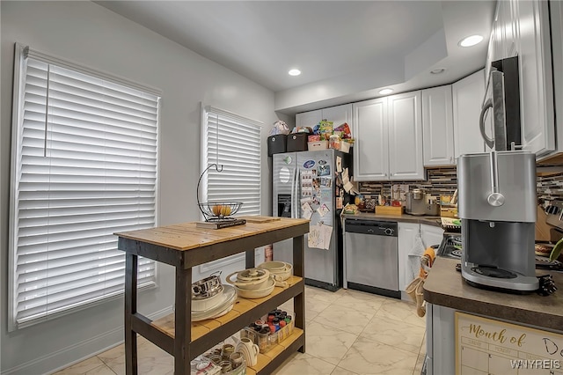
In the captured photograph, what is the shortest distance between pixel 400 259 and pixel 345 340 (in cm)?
120

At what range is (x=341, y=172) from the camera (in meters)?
3.37

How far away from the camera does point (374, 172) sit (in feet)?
11.2

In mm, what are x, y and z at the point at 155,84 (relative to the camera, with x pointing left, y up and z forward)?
(1212, 984, 2459)

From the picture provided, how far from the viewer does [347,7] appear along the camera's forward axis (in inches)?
83.9

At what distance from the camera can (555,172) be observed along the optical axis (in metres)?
1.47

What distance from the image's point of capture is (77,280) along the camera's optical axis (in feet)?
6.33

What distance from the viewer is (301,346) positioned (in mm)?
2012

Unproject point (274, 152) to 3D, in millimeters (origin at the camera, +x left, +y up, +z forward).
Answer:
(109, 506, 3730)

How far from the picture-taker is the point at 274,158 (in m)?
3.72

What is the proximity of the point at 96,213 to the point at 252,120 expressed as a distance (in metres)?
2.13

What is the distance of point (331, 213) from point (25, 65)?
3018 mm

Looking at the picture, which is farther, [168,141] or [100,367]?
[168,141]

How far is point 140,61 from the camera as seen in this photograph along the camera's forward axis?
2350mm

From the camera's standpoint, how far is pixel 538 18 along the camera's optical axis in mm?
889

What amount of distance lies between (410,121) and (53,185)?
3587 millimetres

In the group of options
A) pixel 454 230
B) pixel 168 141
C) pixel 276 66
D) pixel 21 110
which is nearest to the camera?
pixel 21 110

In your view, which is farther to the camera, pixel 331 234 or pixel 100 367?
pixel 331 234

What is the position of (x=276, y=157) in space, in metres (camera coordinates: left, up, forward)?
(0.07, 0.44, 3.69)

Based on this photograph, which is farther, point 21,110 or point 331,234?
point 331,234

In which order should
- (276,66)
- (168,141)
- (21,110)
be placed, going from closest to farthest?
(21,110), (168,141), (276,66)

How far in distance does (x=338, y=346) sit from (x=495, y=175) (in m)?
1.87

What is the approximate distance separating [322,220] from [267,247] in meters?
1.02
